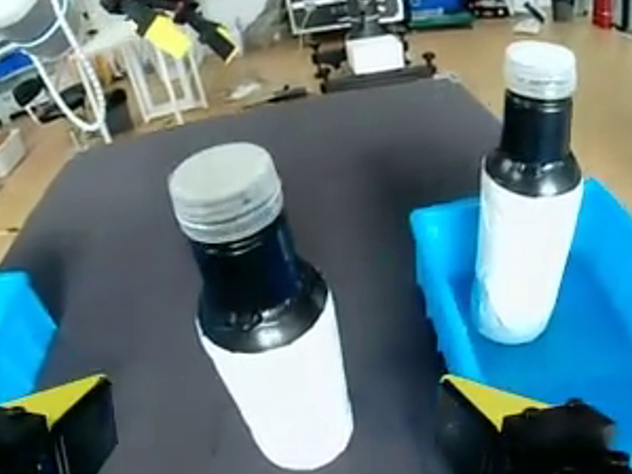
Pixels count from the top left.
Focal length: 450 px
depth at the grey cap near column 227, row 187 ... 15.0 cm.
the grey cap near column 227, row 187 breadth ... 3.9 cm.
